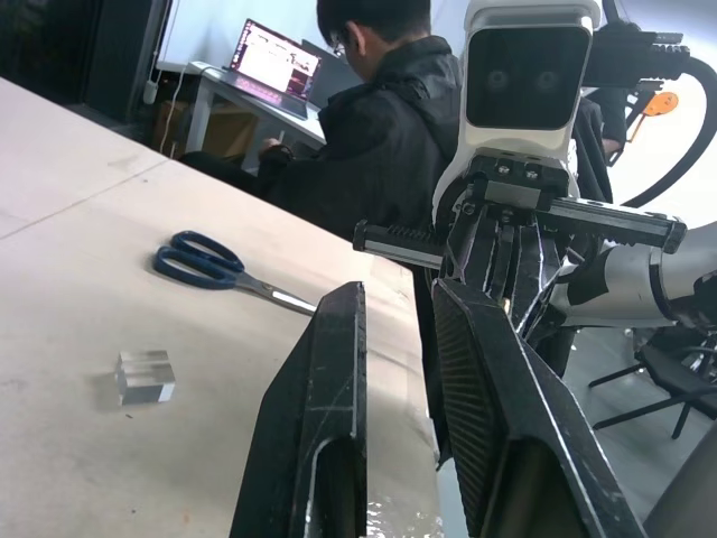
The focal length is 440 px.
The seated person near [380, 124] appears at a camera distance of 31.6 inches.
Comparing the spot at [313, 364] with the spot at [529, 165], the object at greater depth is the spot at [529, 165].
The scene depth at the spot at [191, 361] is 13.0 inches.
The range from the camera to the spot at [87, 402] is 10.5 inches.
Along the camera's viewing axis, the spot at [522, 159] is 6.8 inches out.
The image puts the spot at [130, 476] at a depth of 9.5 inches.
The image puts the spot at [427, 59] at a depth of 33.7 inches.
